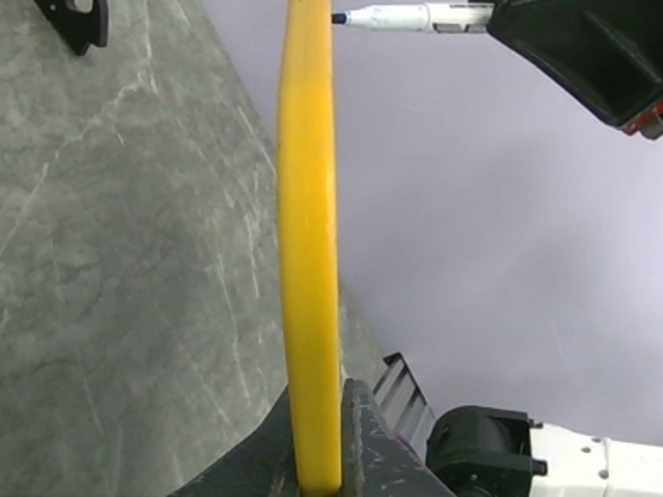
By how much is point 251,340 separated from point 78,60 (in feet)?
0.738

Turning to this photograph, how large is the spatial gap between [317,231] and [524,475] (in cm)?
38.0

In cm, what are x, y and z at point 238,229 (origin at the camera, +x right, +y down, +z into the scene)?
(-7.6, -1.4, 55.8)

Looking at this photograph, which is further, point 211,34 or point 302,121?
point 211,34

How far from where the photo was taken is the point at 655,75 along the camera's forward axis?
256 millimetres

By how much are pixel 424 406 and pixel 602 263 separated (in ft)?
0.828

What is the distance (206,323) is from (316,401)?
0.387 meters

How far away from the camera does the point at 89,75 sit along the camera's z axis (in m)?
0.468

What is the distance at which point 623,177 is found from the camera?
660 mm

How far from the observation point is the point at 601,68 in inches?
10.18

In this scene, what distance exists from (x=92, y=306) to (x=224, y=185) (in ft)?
0.736

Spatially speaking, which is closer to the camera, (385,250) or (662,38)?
(662,38)

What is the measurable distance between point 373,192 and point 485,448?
0.370 metres

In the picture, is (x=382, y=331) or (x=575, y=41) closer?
(x=575, y=41)

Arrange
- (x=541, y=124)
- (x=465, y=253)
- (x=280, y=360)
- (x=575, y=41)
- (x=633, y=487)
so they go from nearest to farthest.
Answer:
(x=575, y=41)
(x=633, y=487)
(x=280, y=360)
(x=541, y=124)
(x=465, y=253)

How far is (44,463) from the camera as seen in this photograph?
0.964 ft

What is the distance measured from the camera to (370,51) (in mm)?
704

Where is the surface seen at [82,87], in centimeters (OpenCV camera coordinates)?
(-16.3, -10.5, 45.4)

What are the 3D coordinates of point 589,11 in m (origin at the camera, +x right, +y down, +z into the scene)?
(0.091, -0.084, 0.238)

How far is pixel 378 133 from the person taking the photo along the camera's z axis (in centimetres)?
71.8

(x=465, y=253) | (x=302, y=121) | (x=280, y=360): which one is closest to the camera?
(x=302, y=121)

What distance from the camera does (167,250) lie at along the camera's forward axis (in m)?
0.453

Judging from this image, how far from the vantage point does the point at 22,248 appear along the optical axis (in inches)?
13.53
